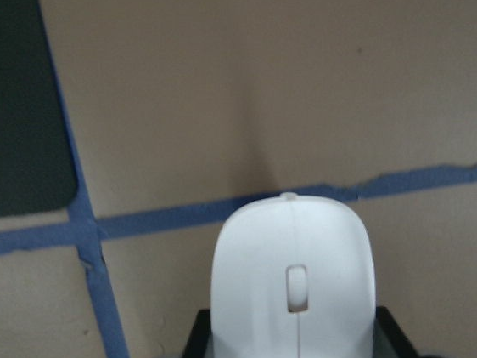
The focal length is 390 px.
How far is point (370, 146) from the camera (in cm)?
16.5
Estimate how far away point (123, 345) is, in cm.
17.8
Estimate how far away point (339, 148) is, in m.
0.16
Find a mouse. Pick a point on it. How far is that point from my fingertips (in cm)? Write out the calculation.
Where the fingertips would meet: pixel (291, 327), depth ~ 16.0 cm
Mouse: pixel (293, 282), depth ~ 13.6 cm
Forward = object depth - fingertip depth = 13.6 - 16.0 = -2.4 cm
Right of the fingertips ~ -0.1 cm
Down from the fingertips ~ -2.4 cm
Straight-line distance = sqrt(forward**2 + right**2 + down**2) = sqrt((-2.4)**2 + (-0.1)**2 + (-2.4)**2) = 3.4 cm
